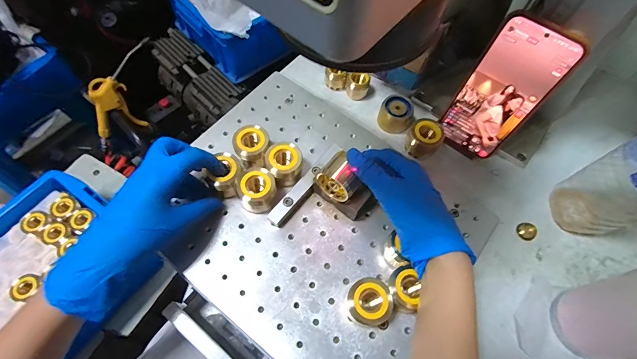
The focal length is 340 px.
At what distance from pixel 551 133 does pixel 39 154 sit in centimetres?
149.5

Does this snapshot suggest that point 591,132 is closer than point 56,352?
No

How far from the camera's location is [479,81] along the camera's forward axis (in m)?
0.36

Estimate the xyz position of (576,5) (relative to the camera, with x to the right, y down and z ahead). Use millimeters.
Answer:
(218, -147, 285)

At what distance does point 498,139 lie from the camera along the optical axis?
0.39 m

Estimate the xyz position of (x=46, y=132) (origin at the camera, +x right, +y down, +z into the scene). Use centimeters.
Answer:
(-103.6, -18.0, 128.3)

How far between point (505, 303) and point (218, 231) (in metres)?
0.31

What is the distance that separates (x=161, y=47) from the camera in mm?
806

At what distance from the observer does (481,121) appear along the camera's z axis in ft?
1.29

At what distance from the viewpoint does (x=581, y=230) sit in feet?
1.26

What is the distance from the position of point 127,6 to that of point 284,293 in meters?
0.79

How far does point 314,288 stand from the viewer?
344 millimetres

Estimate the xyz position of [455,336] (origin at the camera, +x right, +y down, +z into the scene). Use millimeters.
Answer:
(107, 122, 263)

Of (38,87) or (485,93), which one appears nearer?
(485,93)

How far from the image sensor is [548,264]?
14.68 inches

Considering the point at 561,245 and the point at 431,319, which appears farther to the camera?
the point at 561,245

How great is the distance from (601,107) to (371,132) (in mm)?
319

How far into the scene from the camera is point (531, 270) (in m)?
0.37

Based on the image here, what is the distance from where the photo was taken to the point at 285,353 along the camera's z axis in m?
0.32

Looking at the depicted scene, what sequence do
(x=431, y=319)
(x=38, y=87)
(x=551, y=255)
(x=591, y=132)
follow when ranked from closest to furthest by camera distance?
(x=431, y=319) < (x=551, y=255) < (x=591, y=132) < (x=38, y=87)

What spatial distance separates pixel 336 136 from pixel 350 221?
115 millimetres

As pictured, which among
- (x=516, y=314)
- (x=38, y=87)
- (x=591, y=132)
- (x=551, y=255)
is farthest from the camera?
(x=38, y=87)

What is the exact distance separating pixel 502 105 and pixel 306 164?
0.23m
